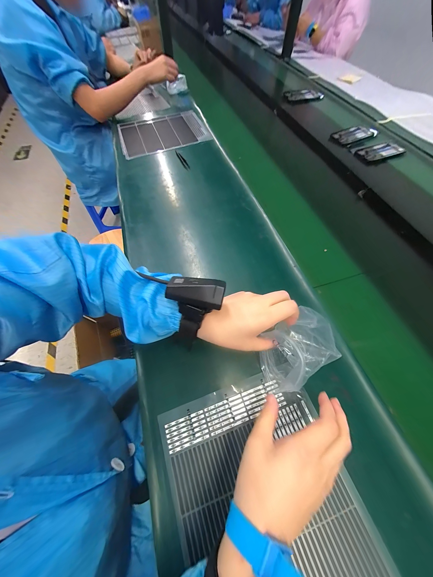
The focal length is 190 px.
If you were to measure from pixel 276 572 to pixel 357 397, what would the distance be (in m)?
0.25

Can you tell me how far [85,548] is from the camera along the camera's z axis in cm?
17.7

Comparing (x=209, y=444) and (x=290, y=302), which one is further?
(x=209, y=444)

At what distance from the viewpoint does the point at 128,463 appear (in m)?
0.28

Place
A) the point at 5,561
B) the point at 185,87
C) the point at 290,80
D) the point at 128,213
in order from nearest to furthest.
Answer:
the point at 5,561 < the point at 128,213 < the point at 185,87 < the point at 290,80

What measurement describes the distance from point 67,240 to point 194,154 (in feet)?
1.81

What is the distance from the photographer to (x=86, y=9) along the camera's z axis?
1.27 m

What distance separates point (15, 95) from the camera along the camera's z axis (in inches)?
29.28

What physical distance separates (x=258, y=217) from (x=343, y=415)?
419 mm

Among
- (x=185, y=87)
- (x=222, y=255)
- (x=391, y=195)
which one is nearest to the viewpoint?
(x=222, y=255)

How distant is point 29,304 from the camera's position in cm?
21.2

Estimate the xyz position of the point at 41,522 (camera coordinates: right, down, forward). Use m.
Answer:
(-0.151, 0.201, 0.168)

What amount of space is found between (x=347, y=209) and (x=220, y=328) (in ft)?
1.96

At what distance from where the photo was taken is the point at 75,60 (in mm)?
656

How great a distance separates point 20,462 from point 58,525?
2.70 inches

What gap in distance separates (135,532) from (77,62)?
4.070 ft

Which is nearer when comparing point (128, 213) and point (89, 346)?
point (128, 213)

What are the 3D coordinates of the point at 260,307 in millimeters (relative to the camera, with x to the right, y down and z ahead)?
(58, 25, 253)

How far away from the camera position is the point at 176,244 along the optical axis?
0.47m

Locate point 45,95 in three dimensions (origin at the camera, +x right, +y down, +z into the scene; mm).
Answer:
(-643, -724, 731)

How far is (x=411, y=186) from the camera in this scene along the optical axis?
604mm

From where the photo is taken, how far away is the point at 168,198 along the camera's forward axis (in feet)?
1.80

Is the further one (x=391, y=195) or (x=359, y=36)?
(x=359, y=36)
